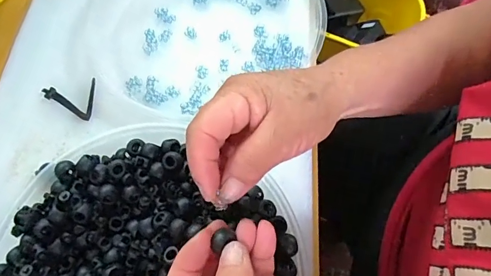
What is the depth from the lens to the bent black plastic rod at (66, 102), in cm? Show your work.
Opposite edges: (41, 91), (95, 91)
Actual size across the line of sight ≈ 5.3 cm
Size in pixels = 95 − 41 = 54 px
Focal length ≈ 380 px
Distance from the camera = focal length × actual size ÷ size in pixels = 380 × 5.3 ÷ 54 = 37.3 cm
